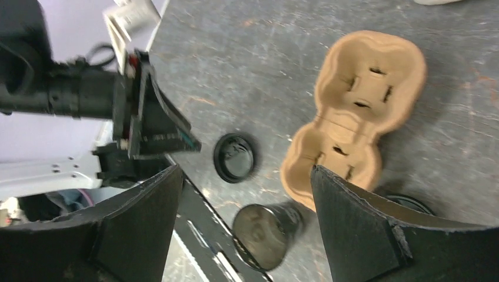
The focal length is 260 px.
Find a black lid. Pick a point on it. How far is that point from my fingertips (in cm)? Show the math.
Where the fingertips would meet: pixel (245, 170), depth ~ 15.0 cm
Black lid: pixel (233, 154), depth ~ 48.2 cm
Ahead = object depth - fingertip depth = 48.2 - 15.0 = 33.2 cm
Right of the fingertips ~ -2.7 cm
Down from the fingertips ~ 0.7 cm
Straight-line distance = sqrt(ahead**2 + right**2 + down**2) = sqrt(33.2**2 + (-2.7)**2 + 0.7**2) = 33.3 cm
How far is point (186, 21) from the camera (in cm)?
58.0
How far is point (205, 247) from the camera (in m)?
0.514
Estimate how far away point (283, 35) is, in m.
0.431
